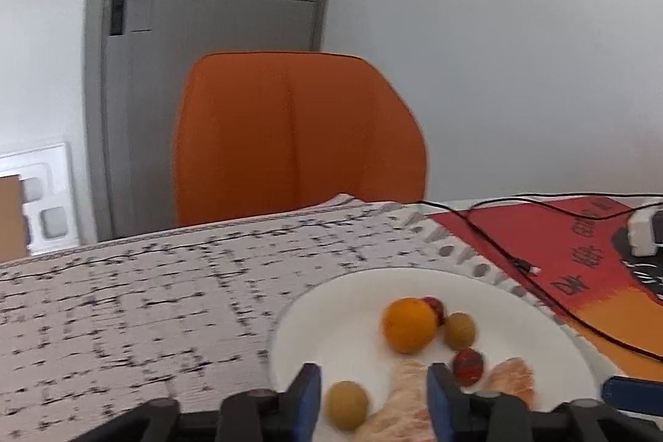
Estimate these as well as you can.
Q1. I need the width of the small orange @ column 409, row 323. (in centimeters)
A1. 3.8 centimetres

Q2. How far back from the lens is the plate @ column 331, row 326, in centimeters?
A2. 30.5 centimetres

